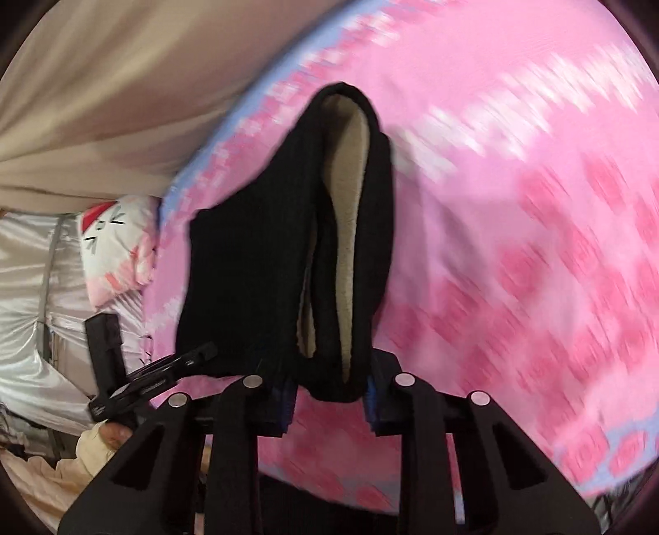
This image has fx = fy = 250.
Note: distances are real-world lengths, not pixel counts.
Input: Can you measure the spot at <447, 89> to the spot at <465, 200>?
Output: 0.119 m
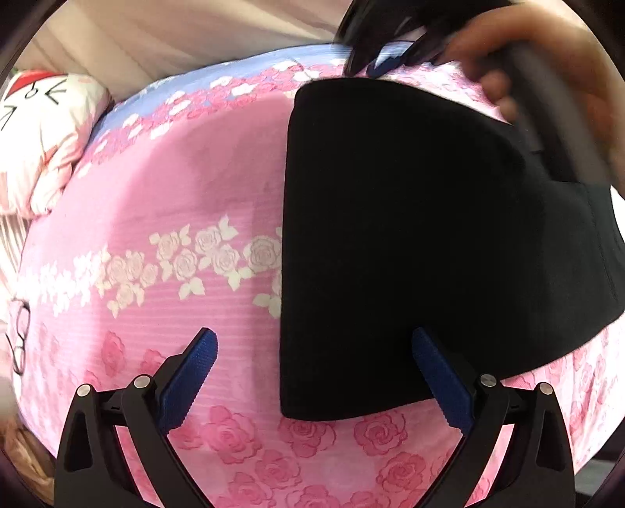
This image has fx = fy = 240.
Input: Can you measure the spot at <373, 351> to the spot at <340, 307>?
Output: 0.029 m
